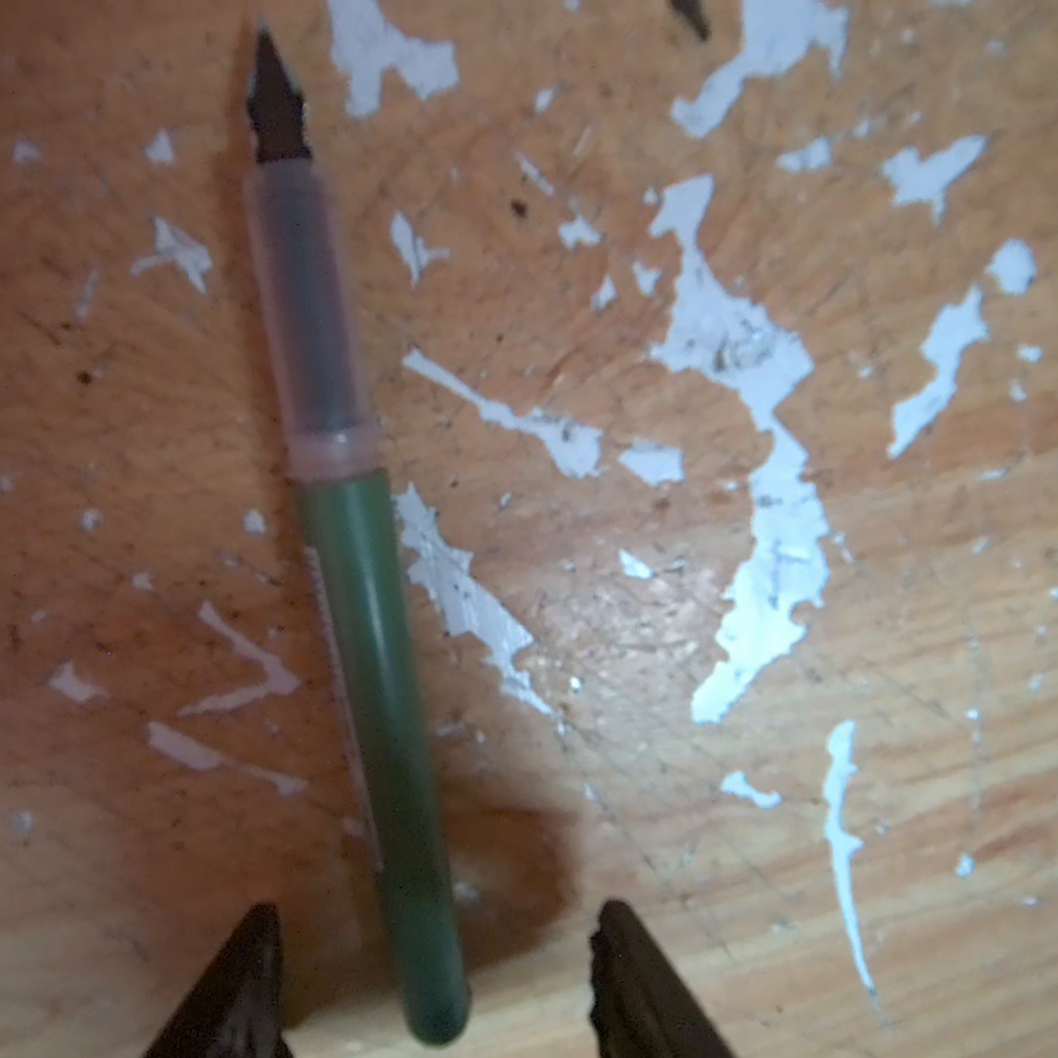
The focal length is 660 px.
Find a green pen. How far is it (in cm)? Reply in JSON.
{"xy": [364, 648], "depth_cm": 8.3}
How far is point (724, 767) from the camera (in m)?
0.104
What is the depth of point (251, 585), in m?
0.088
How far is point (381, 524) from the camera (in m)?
0.082
